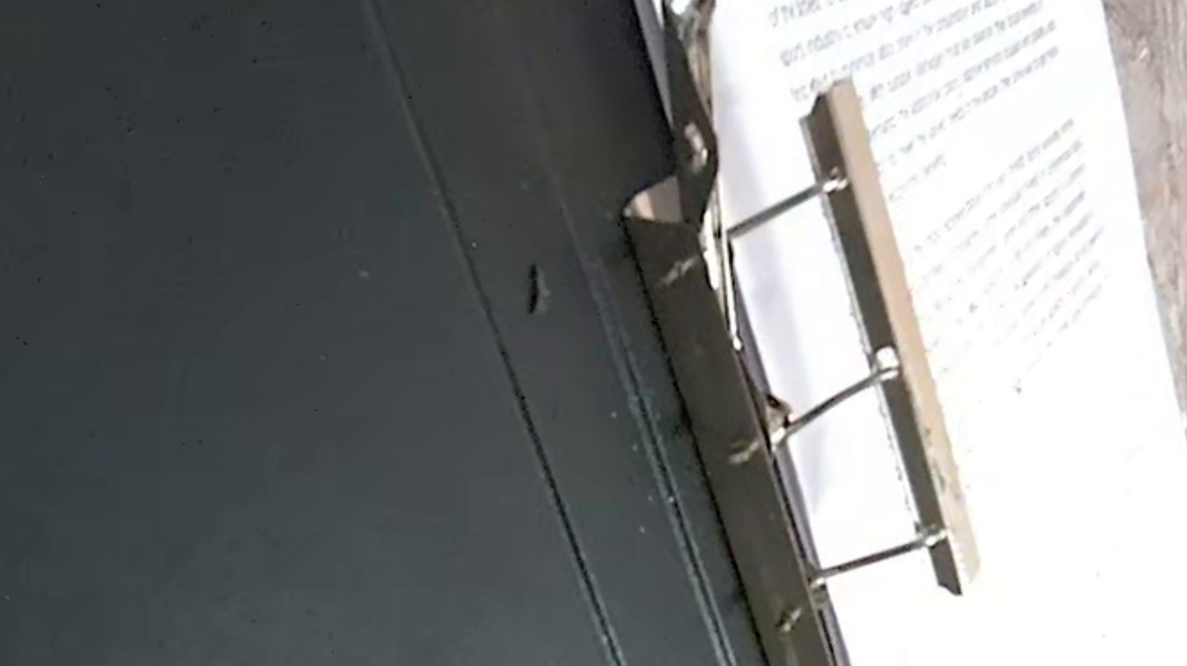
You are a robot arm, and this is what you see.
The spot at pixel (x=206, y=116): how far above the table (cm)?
0.0
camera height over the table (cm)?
9.5
